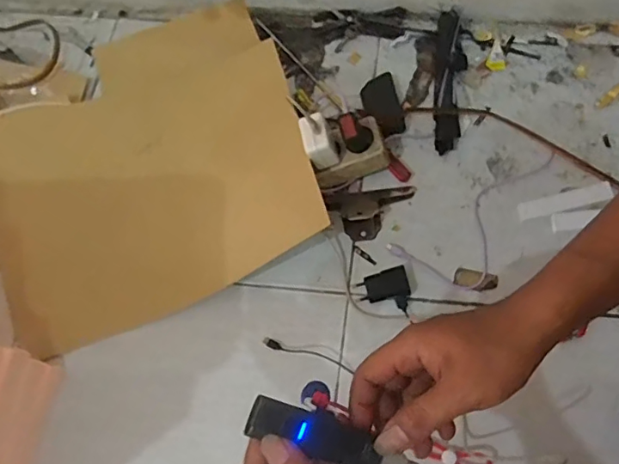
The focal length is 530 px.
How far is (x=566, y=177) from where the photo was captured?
0.650 meters

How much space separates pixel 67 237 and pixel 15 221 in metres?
0.067

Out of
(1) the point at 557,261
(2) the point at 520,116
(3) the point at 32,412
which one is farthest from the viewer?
(2) the point at 520,116

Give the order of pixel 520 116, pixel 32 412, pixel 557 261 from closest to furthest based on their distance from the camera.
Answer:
pixel 557 261 < pixel 32 412 < pixel 520 116

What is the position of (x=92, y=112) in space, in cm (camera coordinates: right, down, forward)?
(-28.2, -15.5, 76.3)

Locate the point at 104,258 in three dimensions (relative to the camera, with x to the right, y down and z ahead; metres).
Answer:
(-0.255, 0.036, 0.704)

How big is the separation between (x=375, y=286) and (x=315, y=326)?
0.286 ft

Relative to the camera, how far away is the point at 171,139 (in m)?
0.741

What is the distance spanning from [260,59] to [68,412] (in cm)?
50.0

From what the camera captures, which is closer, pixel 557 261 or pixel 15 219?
pixel 557 261

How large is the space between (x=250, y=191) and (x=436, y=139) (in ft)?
0.835

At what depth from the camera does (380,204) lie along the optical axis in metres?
0.678

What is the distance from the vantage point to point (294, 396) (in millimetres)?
599

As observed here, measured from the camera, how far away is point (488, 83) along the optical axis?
2.335ft

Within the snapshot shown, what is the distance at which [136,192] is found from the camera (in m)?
0.724

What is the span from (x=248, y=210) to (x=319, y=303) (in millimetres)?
160

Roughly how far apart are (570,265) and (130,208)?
0.567 meters

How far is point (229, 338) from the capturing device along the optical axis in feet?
2.101

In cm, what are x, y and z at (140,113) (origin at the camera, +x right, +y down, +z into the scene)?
(-22.0, -15.3, 75.6)

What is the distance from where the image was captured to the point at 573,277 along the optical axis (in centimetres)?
30.4

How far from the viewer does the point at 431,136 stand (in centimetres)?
70.1

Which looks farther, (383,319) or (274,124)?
(274,124)

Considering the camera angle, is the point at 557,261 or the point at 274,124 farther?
the point at 274,124
